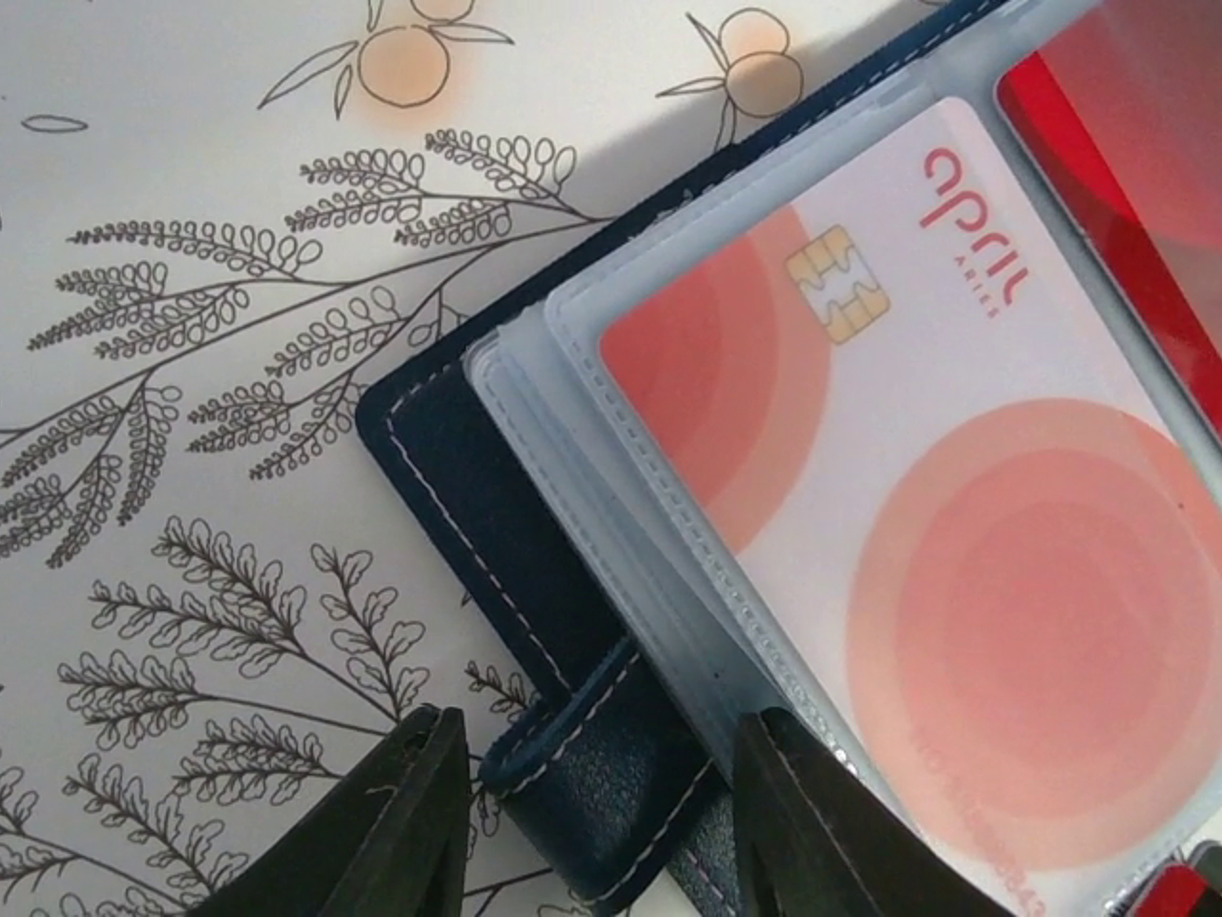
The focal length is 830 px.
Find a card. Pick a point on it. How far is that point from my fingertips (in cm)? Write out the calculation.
Where the fingertips would meet: at (603, 755), depth ≈ 9.5 cm
Card: at (873, 377), depth ≈ 9.1 cm
Forward = object depth - fingertip depth = 9.1 - 9.5 = -0.4 cm
Right of the fingertips ≈ 3.0 cm
Down from the fingertips ≈ -4.3 cm
Total distance = √(forward² + right² + down²) = √((-0.4)² + 3.0² + (-4.3)²) = 5.3 cm
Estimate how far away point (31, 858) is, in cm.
9.6
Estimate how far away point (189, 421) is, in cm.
10.0
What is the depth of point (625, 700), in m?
0.096
